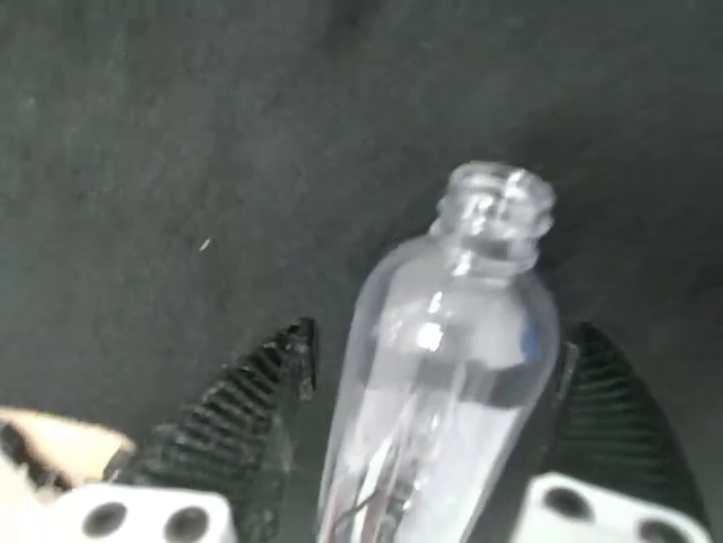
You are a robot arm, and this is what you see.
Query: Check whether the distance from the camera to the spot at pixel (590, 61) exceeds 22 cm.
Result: nope
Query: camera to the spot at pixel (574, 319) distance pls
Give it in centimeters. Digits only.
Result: 13.8
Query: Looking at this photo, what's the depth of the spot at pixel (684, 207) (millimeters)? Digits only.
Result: 119
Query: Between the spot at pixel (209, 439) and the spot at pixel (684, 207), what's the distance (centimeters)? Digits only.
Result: 11.4
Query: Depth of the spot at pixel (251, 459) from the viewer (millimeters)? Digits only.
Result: 90
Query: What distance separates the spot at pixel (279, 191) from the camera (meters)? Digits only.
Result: 0.127
